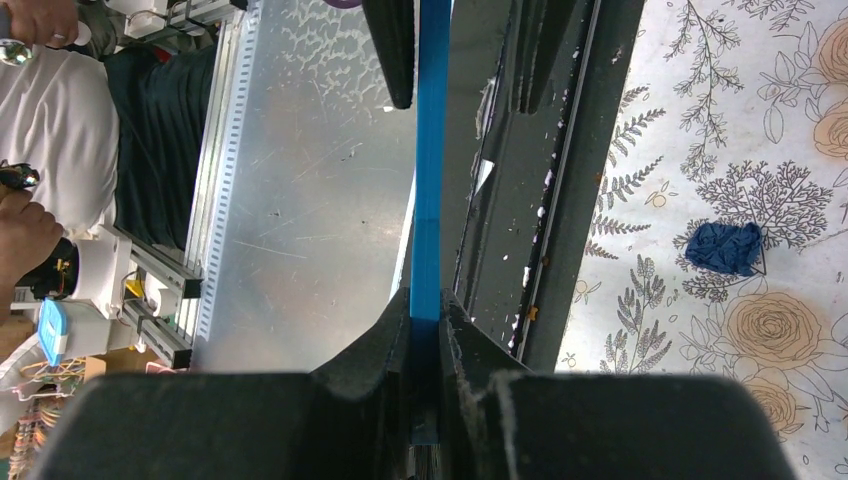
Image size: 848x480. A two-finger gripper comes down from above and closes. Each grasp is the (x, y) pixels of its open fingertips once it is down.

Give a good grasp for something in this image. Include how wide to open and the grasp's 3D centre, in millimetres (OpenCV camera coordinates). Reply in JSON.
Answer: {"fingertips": [[668, 241], [786, 254]], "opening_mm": 56, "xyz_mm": [165, 1, 240]}

